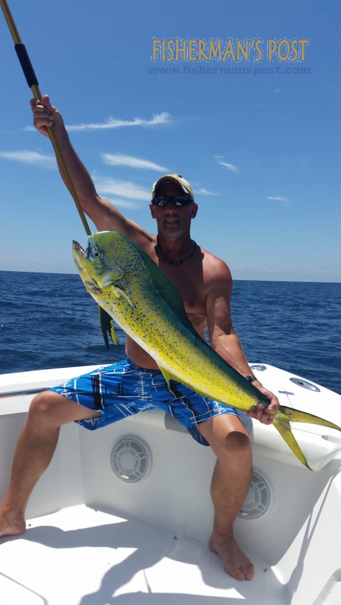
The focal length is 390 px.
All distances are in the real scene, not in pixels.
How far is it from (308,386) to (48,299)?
79.9 ft

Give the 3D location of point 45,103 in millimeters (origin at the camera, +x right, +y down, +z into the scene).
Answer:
(-654, -1043, 2027)

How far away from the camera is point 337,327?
723 inches

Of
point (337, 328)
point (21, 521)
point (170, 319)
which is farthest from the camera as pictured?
point (337, 328)

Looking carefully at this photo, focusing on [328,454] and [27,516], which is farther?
[27,516]

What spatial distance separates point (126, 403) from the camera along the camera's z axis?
7.91ft

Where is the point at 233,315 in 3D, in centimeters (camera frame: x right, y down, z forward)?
(360, 76, 2216)

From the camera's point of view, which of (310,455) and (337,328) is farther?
(337,328)

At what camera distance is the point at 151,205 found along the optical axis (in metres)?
2.49

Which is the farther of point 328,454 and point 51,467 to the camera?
point 51,467

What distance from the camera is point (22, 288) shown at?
121 ft

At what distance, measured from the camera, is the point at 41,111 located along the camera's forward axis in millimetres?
1973

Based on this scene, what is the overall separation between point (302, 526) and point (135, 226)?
85.4 inches

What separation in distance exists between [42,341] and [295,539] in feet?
34.1

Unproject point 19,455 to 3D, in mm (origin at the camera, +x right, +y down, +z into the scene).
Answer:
(-913, 927, 2354)

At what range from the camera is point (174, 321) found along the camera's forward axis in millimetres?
1654

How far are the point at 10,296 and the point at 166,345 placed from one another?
26199 millimetres

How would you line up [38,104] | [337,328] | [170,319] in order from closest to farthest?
[170,319]
[38,104]
[337,328]

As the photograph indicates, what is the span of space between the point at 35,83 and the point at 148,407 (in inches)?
75.2

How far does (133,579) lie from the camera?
219 cm

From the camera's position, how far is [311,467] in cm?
211

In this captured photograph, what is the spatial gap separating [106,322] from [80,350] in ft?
30.4

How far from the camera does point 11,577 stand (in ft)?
6.87
